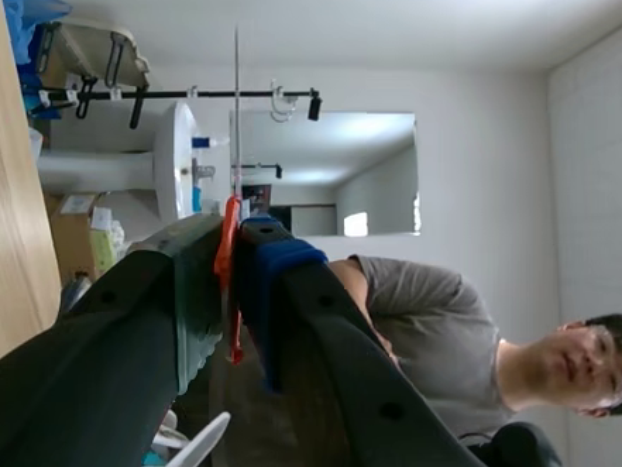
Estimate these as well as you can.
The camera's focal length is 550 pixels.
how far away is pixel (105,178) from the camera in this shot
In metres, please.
roughly 2.22 m

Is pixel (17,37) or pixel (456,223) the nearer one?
pixel (17,37)

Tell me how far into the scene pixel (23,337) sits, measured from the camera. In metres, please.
roughly 0.51 m

